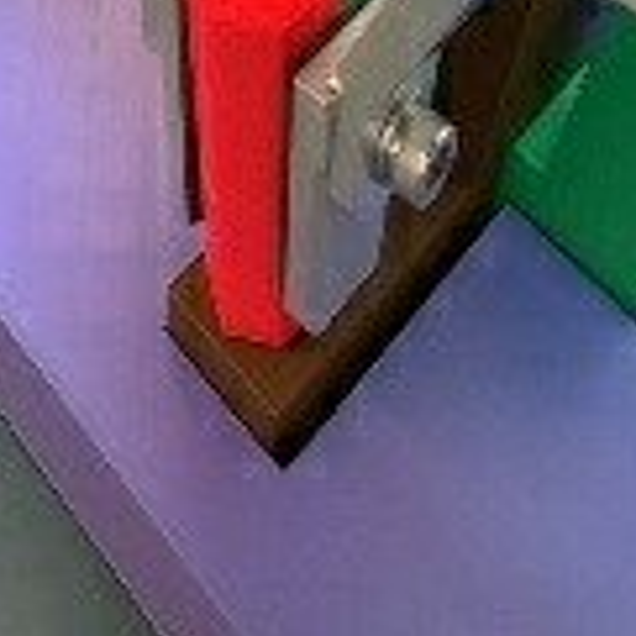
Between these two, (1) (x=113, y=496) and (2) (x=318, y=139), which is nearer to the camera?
(2) (x=318, y=139)

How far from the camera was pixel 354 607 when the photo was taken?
147mm

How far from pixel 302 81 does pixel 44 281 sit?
0.07 m

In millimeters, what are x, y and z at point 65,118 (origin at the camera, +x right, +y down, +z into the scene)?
(-58, -35, 187)

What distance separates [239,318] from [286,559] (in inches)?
1.37

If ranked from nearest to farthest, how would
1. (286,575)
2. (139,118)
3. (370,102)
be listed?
(370,102) → (286,575) → (139,118)

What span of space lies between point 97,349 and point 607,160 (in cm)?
10.6

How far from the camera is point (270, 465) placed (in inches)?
6.18

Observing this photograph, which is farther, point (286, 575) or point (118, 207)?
point (118, 207)

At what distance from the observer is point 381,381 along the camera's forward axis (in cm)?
16.9

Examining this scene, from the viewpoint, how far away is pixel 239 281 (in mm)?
155

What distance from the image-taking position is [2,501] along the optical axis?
0.20m

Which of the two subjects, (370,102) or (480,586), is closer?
(370,102)

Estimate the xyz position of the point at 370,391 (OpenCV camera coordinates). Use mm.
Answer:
(10, 11, 167)

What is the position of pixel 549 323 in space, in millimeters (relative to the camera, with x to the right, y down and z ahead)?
(49, 1, 181)

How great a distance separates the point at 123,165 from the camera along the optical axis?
0.603 feet

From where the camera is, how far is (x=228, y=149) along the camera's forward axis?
0.455 feet

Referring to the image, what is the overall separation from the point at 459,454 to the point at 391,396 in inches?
0.62

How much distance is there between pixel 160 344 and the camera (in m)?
0.17

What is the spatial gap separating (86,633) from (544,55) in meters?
0.14

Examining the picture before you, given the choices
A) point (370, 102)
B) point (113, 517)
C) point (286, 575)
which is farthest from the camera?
point (113, 517)

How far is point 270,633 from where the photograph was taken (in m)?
0.14

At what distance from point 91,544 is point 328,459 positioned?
75 mm
